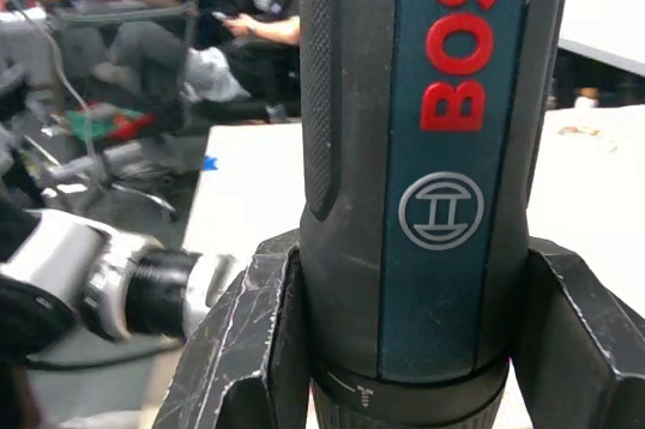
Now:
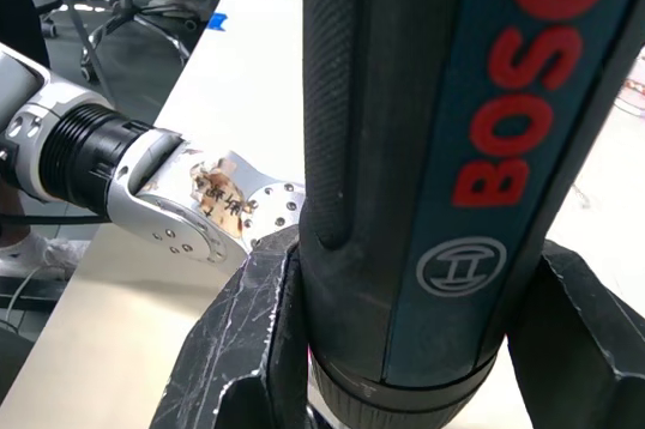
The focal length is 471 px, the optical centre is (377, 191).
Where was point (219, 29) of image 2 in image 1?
[213, 168]
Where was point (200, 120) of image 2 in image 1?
[220, 247]
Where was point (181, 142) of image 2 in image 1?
[231, 258]
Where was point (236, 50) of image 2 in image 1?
[235, 183]
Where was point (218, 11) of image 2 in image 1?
[207, 154]
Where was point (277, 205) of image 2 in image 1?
hidden
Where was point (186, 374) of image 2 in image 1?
on the gripper
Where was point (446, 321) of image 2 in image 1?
on the gripper
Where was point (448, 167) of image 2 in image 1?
moved
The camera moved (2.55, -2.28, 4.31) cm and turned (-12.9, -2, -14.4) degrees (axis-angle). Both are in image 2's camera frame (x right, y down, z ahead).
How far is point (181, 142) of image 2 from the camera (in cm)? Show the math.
Match in image 1: (231, 258)
Lens distortion: small
With the camera's turn undone = (231, 258) rotated by (12.9, 2, 14.4) degrees = (250, 116)
Parallax in x = 250 - 181 = 69 px
Pixels from centre = 250 - 377 = -127 px
Depth = (focal length * move right - pixels from centre * move ahead) / parallax = (471 * 2.55 - (-127) * 4.31) / 69 = (1201.05 - (-547.37)) / 69 = 1748.42 / 69 = 25.3 cm
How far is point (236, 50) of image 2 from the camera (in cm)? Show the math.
Match in image 1: (235, 183)
Lens distortion: small
With the camera's turn undone = (235, 183) rotated by (12.9, 2, 14.4) degrees = (268, 42)
Parallax in x = 268 - 236 = 32 px
Pixels from centre = 268 - 377 = -109 px
Depth = (focal length * move right - pixels from centre * move ahead) / parallax = (471 * 2.55 - (-109) * 4.31) / 32 = (1201.05 - (-469.79)) / 32 = 1670.84 / 32 = 52.2 cm
